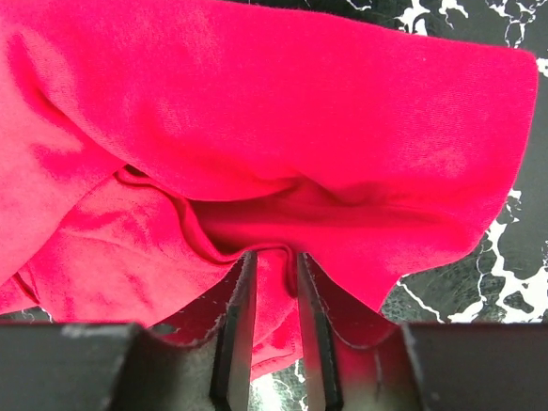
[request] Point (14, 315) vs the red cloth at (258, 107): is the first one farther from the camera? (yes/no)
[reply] yes
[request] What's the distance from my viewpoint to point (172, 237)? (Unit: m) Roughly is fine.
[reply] 0.17 meters
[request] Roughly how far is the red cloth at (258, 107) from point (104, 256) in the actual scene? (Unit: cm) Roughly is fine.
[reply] 11 centimeters
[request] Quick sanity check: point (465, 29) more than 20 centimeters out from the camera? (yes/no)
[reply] no
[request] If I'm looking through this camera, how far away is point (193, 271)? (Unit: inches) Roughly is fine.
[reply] 7 inches
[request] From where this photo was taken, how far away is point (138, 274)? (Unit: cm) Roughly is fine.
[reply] 19 centimeters
